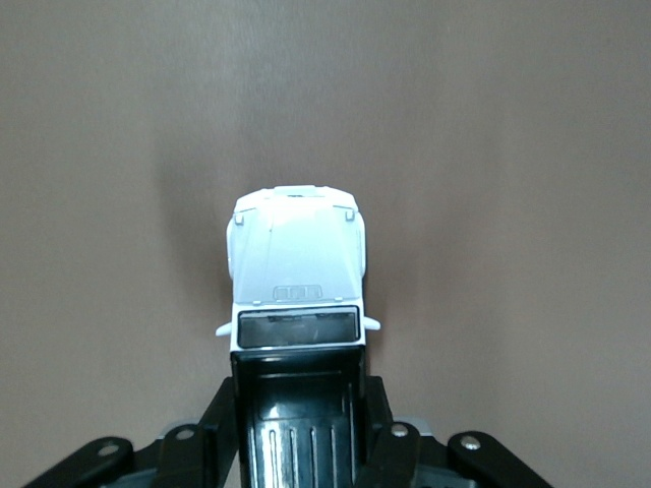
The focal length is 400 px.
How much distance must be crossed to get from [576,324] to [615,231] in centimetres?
4.6

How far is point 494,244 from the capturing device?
0.175 m

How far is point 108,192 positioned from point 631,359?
0.249m

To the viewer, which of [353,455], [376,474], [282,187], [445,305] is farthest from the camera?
[445,305]

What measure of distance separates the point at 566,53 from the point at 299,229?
0.446 ft

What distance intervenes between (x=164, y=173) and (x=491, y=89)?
14.2cm

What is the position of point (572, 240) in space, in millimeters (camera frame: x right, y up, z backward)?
(110, 4, -177)

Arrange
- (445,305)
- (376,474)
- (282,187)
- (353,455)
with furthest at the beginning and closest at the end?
1. (445,305)
2. (282,187)
3. (353,455)
4. (376,474)

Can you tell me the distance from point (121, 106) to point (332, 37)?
0.090 metres

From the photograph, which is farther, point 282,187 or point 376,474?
point 282,187

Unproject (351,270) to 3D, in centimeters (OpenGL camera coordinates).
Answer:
(0.8, -0.8, -14.4)

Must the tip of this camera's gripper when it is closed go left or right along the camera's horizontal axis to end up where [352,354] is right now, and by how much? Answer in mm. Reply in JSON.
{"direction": "right", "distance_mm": 18}

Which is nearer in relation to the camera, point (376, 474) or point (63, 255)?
point (376, 474)

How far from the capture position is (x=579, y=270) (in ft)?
0.587

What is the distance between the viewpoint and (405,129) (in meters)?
0.166

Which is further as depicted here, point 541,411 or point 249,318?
point 541,411

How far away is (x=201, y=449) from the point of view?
0.109 metres

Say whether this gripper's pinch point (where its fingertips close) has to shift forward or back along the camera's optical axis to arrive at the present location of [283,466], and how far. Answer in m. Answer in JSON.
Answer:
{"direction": "back", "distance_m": 0.033}

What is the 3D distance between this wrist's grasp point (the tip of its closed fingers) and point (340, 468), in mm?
37

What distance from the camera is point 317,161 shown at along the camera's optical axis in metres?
0.165

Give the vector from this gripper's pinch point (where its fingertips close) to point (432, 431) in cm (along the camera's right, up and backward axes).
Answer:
(6.0, -2.5, -2.2)

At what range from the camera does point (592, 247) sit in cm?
17.8

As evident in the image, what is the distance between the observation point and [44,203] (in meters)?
0.161

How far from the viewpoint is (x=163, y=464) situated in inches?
3.85

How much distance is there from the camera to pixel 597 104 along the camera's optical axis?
169mm

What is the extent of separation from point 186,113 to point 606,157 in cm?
18.2

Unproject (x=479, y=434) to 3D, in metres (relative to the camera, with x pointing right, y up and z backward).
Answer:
(0.042, -0.052, -0.109)
